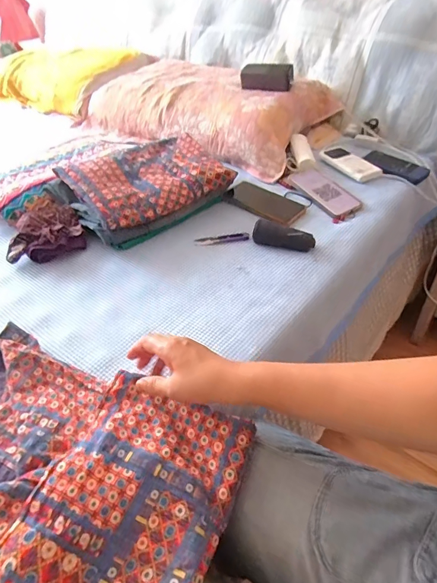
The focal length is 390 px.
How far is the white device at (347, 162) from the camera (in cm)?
92.3
